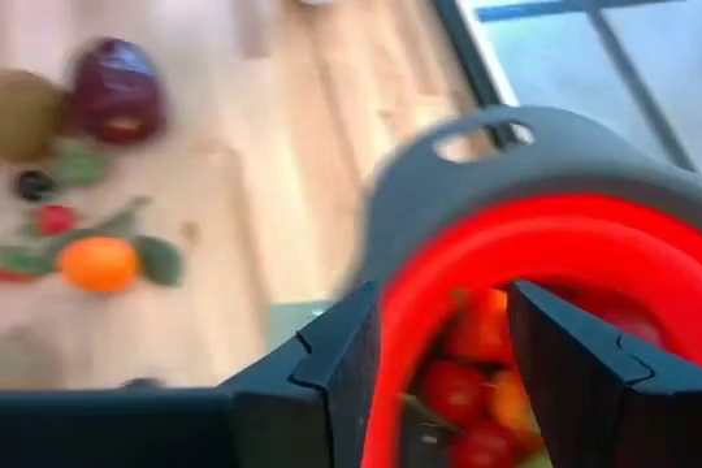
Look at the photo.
Alignment to the brown kiwi at pixel column 33, row 99, two components please: lateral and vertical.
=> Adjust 29.0 cm left and 3.9 cm up.
How far apart are the jaw tips and the red bowl at pixel column 596, row 241?
=> Something like 9.2 cm.
how far in front of the tool tip is the brown kiwi at pixel column 33, row 99, along the approach
=> 22.8 cm forward.
I want to know the distance between the gripper fingertips and the orange at pixel column 99, row 259.
=> Distance is 28.3 cm.
